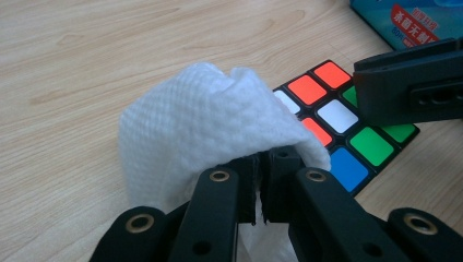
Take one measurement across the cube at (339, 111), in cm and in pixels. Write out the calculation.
Actual size ≈ 5.4 cm
Edge pixels: (305, 73), (387, 164)
Size in pixels = √((387 - 305)² + (164 - 73)²) = 122 px
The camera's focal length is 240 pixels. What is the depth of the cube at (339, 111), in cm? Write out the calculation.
Distance from the camera = focal length · actual size / size in pixels = 240 · 5.4 / 122 = 10.6 cm
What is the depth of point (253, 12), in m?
0.243
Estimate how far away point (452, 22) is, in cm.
17.6
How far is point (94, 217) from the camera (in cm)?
12.7
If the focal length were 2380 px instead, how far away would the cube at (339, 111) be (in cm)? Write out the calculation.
Distance from the camera = focal length · actual size / size in pixels = 2380 · 5.4 / 122 = 105.3 cm
